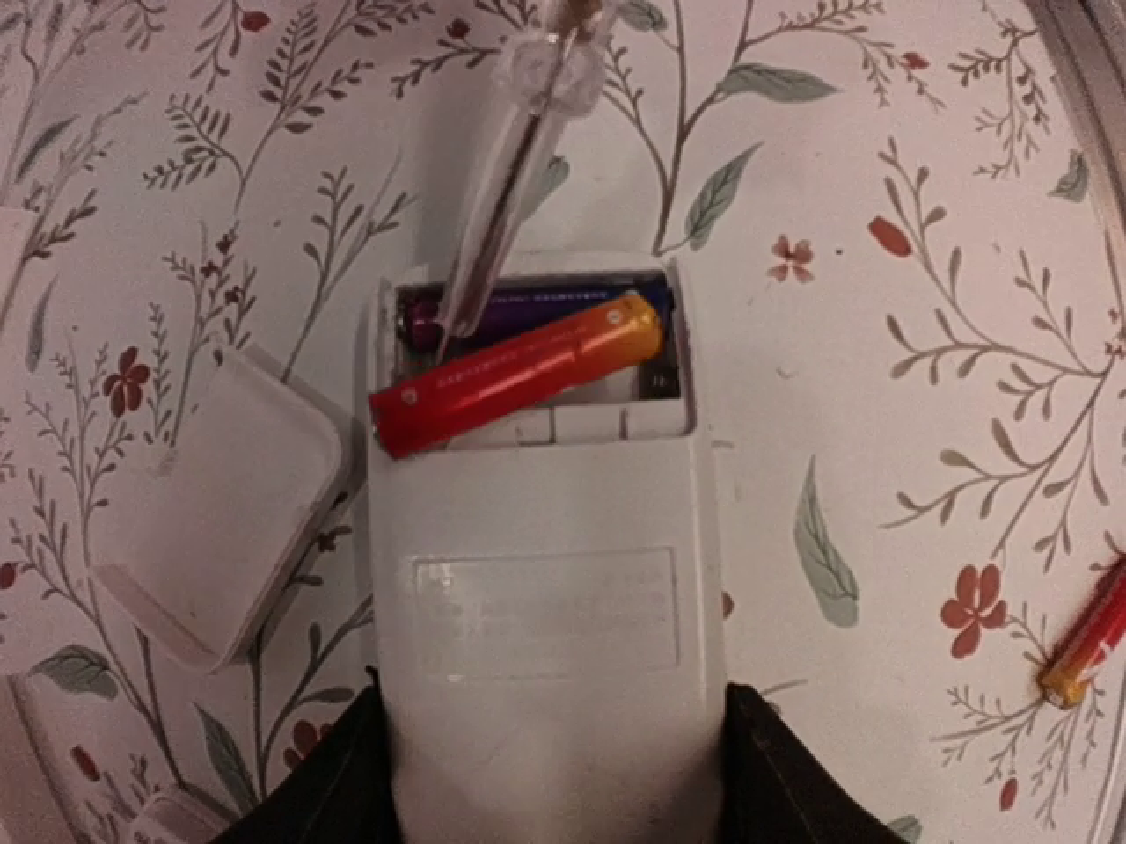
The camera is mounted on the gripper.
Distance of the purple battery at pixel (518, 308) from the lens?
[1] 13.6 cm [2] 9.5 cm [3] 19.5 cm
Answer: [2] 9.5 cm
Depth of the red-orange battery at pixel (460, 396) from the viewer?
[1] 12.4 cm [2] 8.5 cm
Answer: [2] 8.5 cm
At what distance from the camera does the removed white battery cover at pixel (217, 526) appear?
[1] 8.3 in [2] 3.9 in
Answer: [2] 3.9 in
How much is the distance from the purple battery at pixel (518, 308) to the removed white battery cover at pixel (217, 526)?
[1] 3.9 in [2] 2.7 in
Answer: [2] 2.7 in
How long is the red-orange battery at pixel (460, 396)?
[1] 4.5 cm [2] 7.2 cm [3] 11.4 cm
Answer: [1] 4.5 cm
